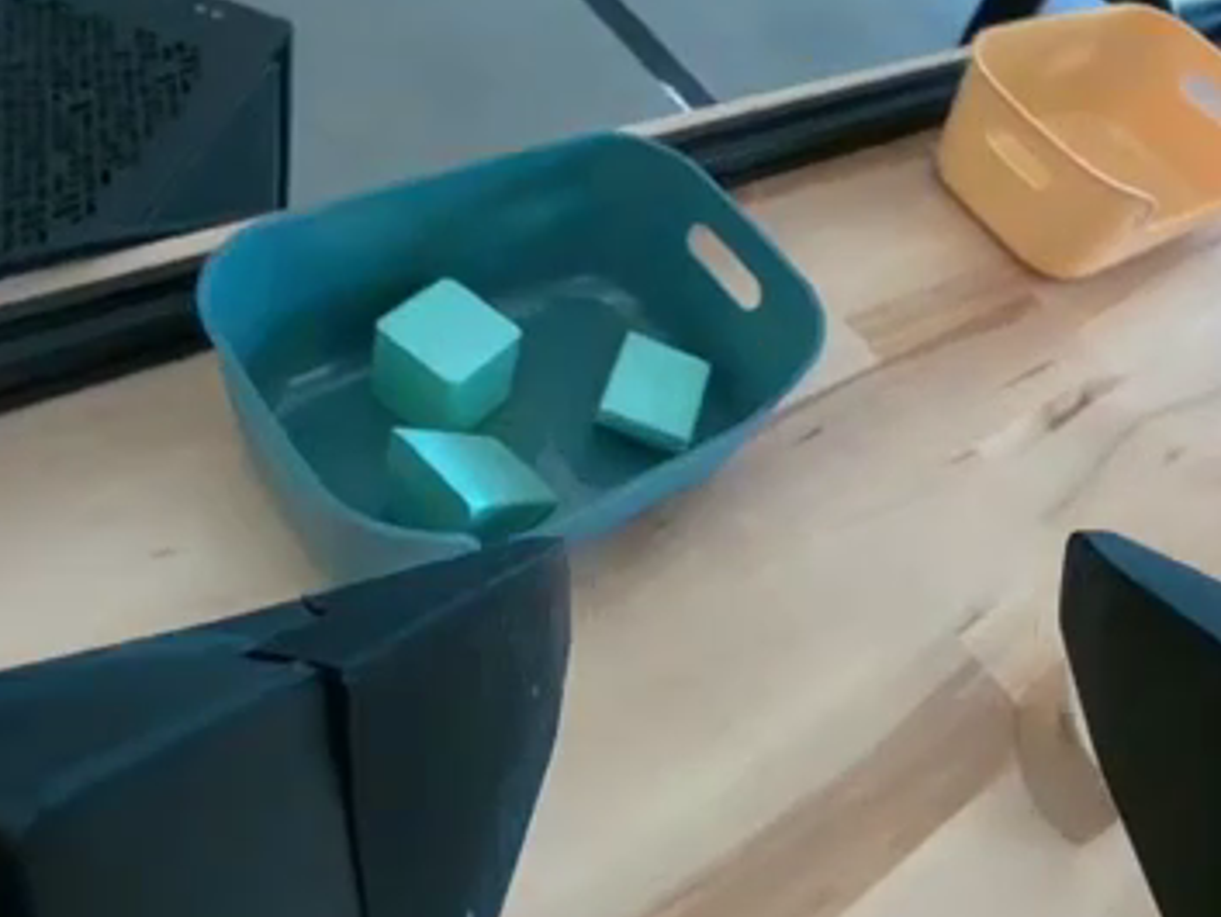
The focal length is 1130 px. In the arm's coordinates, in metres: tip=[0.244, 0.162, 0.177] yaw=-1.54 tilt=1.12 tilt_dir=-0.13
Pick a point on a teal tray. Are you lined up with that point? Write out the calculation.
Teal tray: at (568, 226)
Where the gripper would land, going straight down: below the picture
Offset right in the picture ~ -0.011 m
Offset up in the picture ~ 0.223 m
Picture right, in the arm's axes = (cos(yaw), sin(yaw)) = (cos(-1.54), sin(-1.54)) = (0.031, -1.000)
Picture up, in the arm's axes = (-sin(yaw), cos(yaw)) = (1.000, 0.031)
Move = offset right * picture right + offset up * picture up = -0.011 * (0.031, -1.000) + 0.223 * (1.000, 0.031) = (0.223, 0.018) m
Target = tip + move = (0.244, 0.162) + (0.223, 0.018) = (0.467, 0.180) m
Distance to move = sqrt(0.223**2 + 0.018**2) = 0.224 m
Lined up (within 0.02 m)? 0.224 >= 0.02, so no
